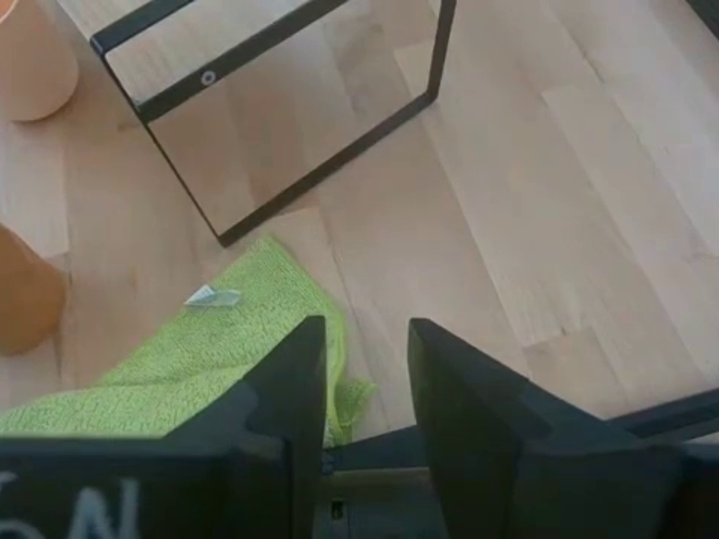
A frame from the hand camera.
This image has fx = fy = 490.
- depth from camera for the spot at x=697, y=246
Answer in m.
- 0.340 m.
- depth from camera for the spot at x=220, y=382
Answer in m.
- 0.290 m.
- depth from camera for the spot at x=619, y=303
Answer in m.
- 0.324 m.
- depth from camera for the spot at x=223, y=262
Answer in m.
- 0.336 m.
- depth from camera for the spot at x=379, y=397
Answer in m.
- 0.300 m.
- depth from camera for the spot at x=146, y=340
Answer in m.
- 0.314 m.
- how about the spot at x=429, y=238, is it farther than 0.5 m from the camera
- No.
